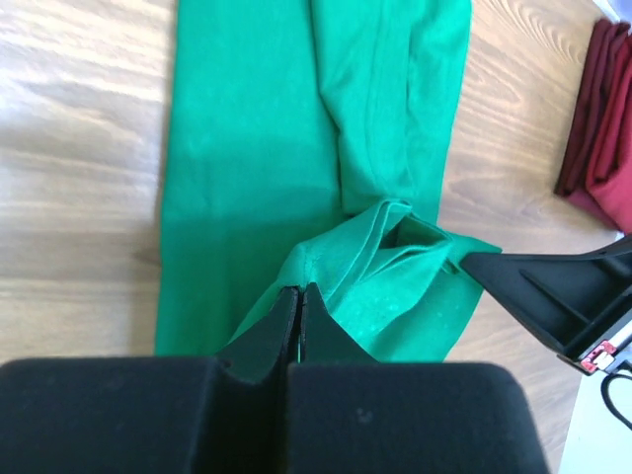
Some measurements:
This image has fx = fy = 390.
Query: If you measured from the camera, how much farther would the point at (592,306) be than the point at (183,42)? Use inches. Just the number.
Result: 1.6
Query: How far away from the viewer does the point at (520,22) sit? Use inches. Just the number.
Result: 14.0
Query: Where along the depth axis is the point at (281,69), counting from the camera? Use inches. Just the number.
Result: 8.8
